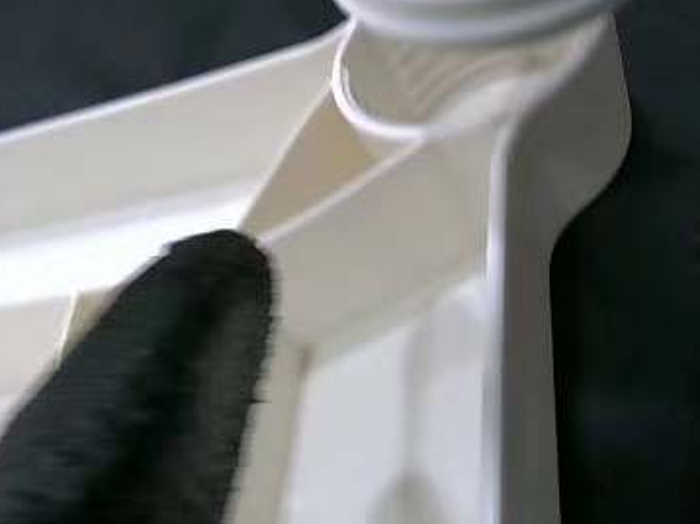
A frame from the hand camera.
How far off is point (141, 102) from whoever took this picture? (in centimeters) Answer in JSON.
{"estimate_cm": 19.2}
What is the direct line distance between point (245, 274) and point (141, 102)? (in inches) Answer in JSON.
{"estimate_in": 4.5}
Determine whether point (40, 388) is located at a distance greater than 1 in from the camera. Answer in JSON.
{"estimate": true}
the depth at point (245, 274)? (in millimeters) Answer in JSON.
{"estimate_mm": 92}
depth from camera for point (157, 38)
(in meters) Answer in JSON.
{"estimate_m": 0.246}
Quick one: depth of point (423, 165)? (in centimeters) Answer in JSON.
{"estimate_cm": 13.0}
